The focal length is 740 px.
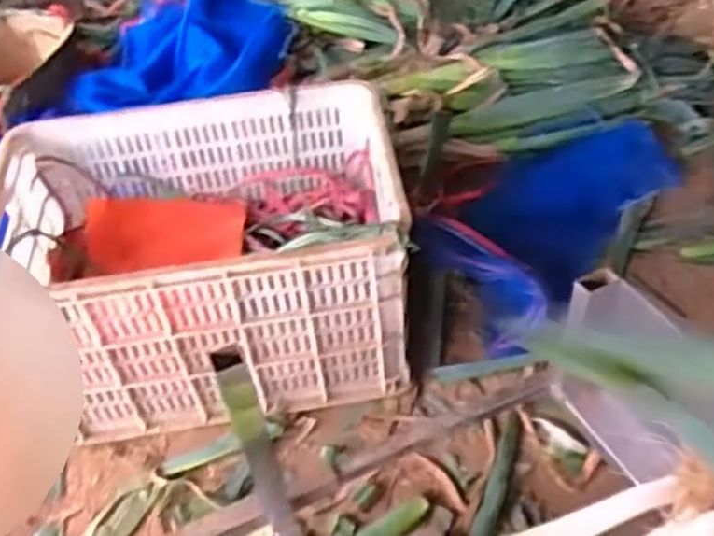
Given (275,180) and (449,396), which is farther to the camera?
(275,180)

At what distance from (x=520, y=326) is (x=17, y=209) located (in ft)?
2.26

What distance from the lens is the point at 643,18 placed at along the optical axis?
1512 mm

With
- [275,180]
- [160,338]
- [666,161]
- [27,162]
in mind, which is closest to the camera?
[160,338]

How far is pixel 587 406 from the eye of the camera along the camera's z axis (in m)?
0.77

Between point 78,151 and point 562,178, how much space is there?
797 millimetres

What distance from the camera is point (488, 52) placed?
53.82 inches

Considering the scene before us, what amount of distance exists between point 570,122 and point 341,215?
486mm

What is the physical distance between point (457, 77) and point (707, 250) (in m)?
0.51

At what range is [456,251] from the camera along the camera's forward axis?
1067 mm

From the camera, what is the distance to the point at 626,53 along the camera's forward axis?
136.6 centimetres

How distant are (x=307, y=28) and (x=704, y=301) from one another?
0.95m

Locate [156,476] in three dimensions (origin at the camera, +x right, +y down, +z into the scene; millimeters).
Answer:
(-257, 268, 958)

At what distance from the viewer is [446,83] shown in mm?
1323

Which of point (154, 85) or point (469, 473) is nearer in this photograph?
point (469, 473)

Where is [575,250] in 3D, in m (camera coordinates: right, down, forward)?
(0.376, -0.030, 1.259)

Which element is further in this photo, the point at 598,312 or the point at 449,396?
the point at 449,396

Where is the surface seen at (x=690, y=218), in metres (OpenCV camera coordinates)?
(0.552, -0.081, 1.206)

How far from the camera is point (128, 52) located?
5.060 ft

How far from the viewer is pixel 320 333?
92.4cm

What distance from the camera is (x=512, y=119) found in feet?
4.30

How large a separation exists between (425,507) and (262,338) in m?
0.29

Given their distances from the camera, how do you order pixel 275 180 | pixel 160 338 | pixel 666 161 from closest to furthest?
pixel 160 338 → pixel 275 180 → pixel 666 161
